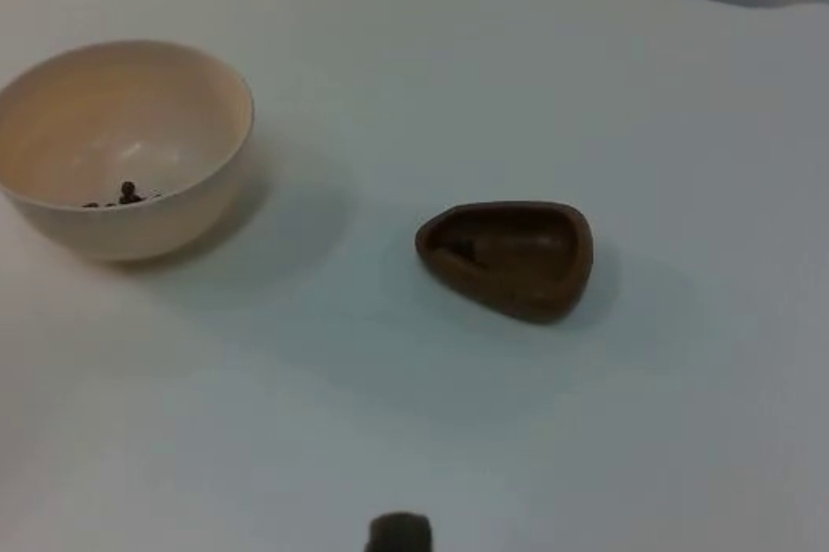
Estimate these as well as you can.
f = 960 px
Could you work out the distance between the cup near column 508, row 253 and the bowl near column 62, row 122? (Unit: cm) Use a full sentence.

The 3D distance between the cup near column 508, row 253 and the bowl near column 62, row 122 comes to 26.9 cm.

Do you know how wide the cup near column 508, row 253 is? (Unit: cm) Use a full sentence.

Edge to edge, the cup near column 508, row 253 spans 8.9 cm.

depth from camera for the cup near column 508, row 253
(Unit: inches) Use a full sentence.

Seen from the camera, the cup near column 508, row 253 lies at a depth of 20.6 in.

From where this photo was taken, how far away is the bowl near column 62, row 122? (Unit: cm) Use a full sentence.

The camera is separated from the bowl near column 62, row 122 by 56.4 cm.

